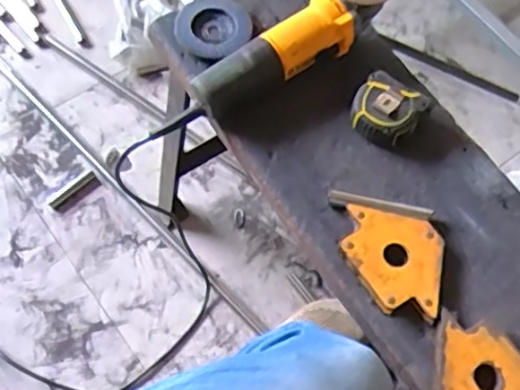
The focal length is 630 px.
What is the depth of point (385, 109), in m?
0.73
